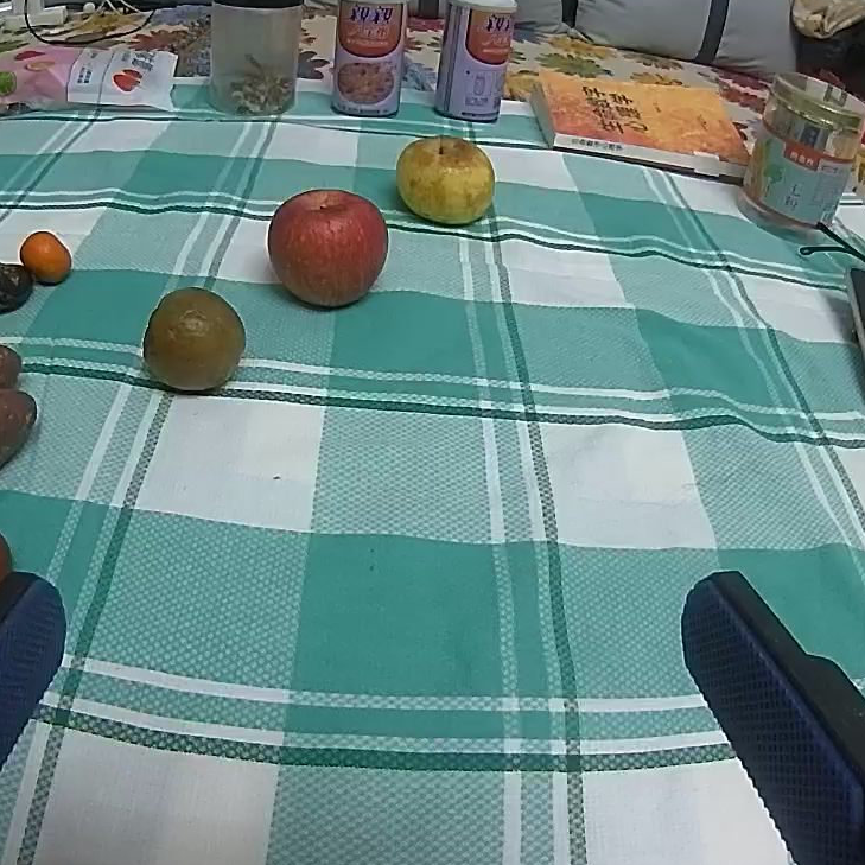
Which side of the image would the yellow apple @ column 445, row 180 move toward on its way to the greenish fruit @ column 194, row 341, the left or the right?

left

The greenish fruit @ column 194, row 341 stays where it is. Does the yellow apple @ column 445, row 180 need to move up or down in the image to get there?

down

which way does the greenish fruit @ column 194, row 341 need to move to get to the red apple @ column 326, row 246? left or right?

right

is the yellow apple @ column 445, row 180 more than 3.3 cm across

yes

